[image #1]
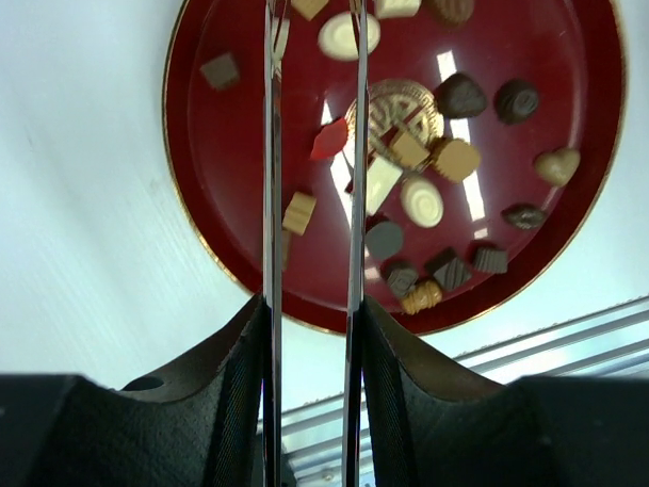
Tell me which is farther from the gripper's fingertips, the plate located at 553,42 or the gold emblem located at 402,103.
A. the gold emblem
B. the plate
B.
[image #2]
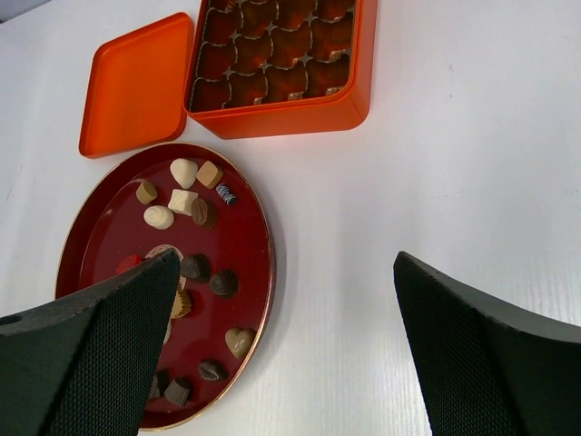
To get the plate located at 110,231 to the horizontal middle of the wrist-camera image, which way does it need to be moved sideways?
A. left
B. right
B.
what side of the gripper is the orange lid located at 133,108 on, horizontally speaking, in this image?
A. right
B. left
B.
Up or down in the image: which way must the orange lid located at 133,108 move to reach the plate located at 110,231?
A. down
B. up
A.
